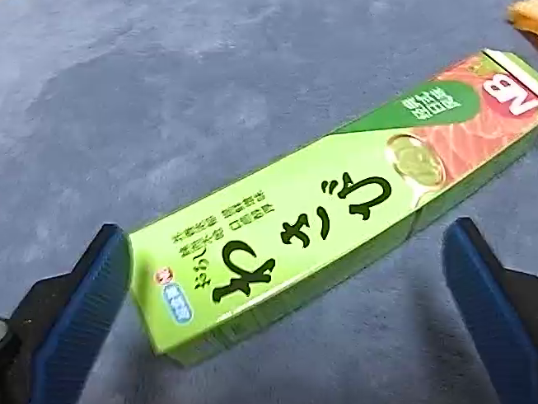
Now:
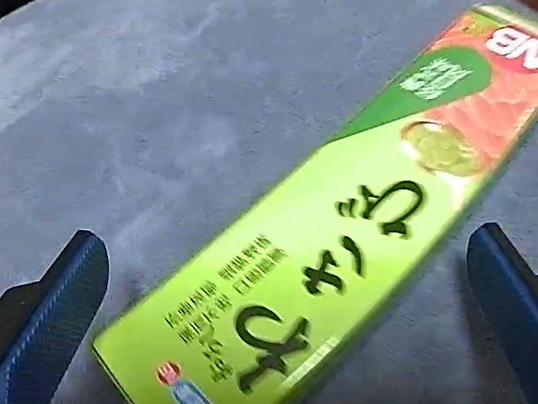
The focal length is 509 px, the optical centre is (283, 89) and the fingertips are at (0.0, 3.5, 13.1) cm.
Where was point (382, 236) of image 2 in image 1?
[348, 214]
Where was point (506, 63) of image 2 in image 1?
[494, 104]
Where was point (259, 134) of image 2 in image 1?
[287, 116]
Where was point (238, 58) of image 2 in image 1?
[286, 49]
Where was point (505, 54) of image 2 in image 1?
[496, 96]
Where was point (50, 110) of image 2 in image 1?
[119, 58]
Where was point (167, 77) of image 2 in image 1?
[224, 51]
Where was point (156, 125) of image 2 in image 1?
[205, 90]
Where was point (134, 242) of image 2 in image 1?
[164, 181]
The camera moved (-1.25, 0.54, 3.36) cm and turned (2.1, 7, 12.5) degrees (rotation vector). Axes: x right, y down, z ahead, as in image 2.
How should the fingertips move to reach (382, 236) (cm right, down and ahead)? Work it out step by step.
Same point in image 1: (348, 214)
Lens distortion: small
Corrected for the turn = (348, 214) rotated by (-2.1, -7, -12.5) degrees = (314, 222)
Parallax in x = 314 - 382 = -68 px
Pixels from centre = 314 - 283 = 31 px
Depth = (focal length × move right - pixels from centre × move ahead) / parallax = (509 × (-1.25) - 31 × 3.36) / (-68) = (-636.25 - 104.16) / (-68) = -740.41 / (-68) = 10.9 cm
Right of the camera ≈ 2.2 cm
Down from the camera ≈ 3.3 cm
From the fingertips = (right, down, depth) - fingertips = (2.2, 3.3, 10.9) - (0.0, 3.5, 13.1) = (2.2, -0.2, -2.2) cm
Between the fingers? maybe
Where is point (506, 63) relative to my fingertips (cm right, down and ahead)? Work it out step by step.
Same point in image 1: (494, 104)
Lens distortion: large, but it has little effect on this depth
Corrected for the turn = (494, 104) rotated by (-2.1, -7, -12.5) degrees = (425, 84)
Parallax in x = 425 - 506 = -81 px
Pixels from centre = 425 - 283 = 142 px
Depth = (focal length × move right - pixels from centre × move ahead) / parallax = (509 × (-1.25) - 142 × 3.36) / (-81) = (-636.25 - 477.12) / (-81) = -1113.37 / (-81) = 13.7 cm
Right of the camera ≈ 6.4 cm
Down from the camera ≈ -0.8 cm
From the fingertips = (right, down, depth) - fingertips = (6.4, -0.8, 13.7) - (0.0, 3.5, 13.1) = (6.4, -4.3, 0.6) cm
Between the fingers? no
